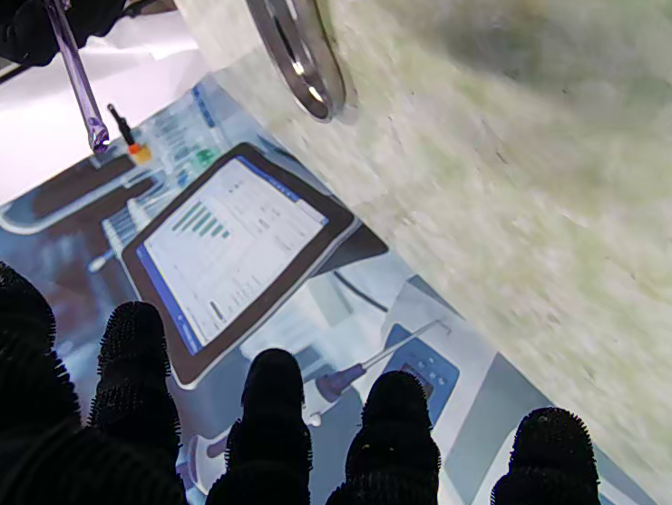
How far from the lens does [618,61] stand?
0.227 metres

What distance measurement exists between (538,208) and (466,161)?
6.3 cm

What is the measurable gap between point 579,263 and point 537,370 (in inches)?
7.64

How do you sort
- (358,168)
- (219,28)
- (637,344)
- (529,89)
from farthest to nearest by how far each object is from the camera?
(219,28) → (358,168) → (637,344) → (529,89)

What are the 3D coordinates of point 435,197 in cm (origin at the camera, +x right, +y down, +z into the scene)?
(8.3, -4.7, 45.7)

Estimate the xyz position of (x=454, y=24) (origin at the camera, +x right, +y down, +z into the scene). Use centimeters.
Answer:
(6.3, -12.5, 29.5)

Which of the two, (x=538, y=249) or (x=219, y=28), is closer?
(x=538, y=249)

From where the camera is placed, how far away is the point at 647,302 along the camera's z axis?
306mm

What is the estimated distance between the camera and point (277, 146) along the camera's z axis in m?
0.982

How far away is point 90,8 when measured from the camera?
236 mm

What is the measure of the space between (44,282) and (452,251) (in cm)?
74.8

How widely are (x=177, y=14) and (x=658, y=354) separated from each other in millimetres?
1393

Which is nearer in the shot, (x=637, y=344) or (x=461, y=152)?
(x=637, y=344)

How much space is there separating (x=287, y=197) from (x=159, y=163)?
34.8cm

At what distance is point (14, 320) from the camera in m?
0.076

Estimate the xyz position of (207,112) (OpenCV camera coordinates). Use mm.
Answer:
(-283, -305, 1063)

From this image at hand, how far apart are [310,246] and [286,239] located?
4.8 cm

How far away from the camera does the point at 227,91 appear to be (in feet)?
3.154

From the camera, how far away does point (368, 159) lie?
53.4cm

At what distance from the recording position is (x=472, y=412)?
0.570 m

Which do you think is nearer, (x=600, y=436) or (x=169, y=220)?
(x=600, y=436)

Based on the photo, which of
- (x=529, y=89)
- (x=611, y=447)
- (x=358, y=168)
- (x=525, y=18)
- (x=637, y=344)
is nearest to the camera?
(x=525, y=18)

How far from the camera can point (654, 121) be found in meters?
0.230
